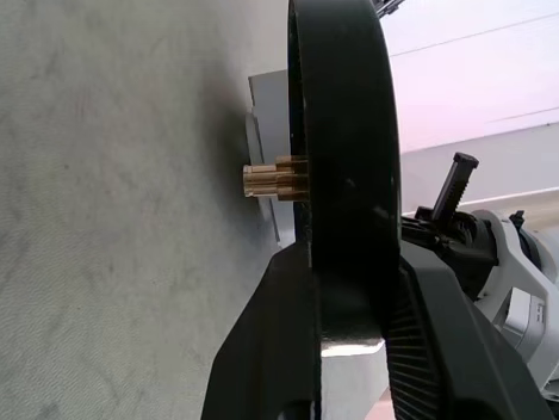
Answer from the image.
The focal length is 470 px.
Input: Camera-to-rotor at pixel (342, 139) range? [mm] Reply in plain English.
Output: The camera is 75 millimetres from the rotor at pixel (342, 139).
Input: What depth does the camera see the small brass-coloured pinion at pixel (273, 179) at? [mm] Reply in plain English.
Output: Close to 104 millimetres.
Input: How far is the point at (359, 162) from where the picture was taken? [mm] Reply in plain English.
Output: 75 millimetres, roughly.
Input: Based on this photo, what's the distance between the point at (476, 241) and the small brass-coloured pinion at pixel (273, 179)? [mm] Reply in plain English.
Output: Close to 177 millimetres.
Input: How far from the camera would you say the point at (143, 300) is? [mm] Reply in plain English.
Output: I'd say 131 millimetres.
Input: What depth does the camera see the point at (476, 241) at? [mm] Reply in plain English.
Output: It's about 245 millimetres away.
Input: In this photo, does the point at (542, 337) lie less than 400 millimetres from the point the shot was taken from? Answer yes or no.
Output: Yes.
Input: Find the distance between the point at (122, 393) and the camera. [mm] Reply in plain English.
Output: That's 118 millimetres.
